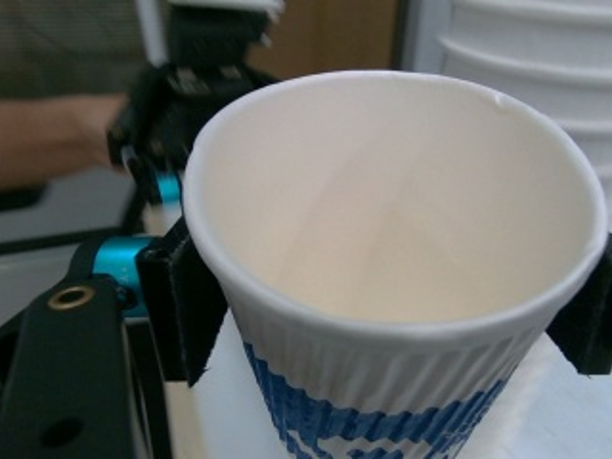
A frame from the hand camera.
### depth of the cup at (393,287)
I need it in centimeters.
Approximately 14.3 cm.

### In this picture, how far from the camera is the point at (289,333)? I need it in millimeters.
The point at (289,333) sits about 63 mm away.

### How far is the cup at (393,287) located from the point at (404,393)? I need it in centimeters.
That's roughly 7.9 cm.

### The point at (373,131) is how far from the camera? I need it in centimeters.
Roughly 11.8 cm from the viewpoint.

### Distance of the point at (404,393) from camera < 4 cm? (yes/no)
No

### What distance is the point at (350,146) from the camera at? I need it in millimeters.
I'd estimate 120 mm.

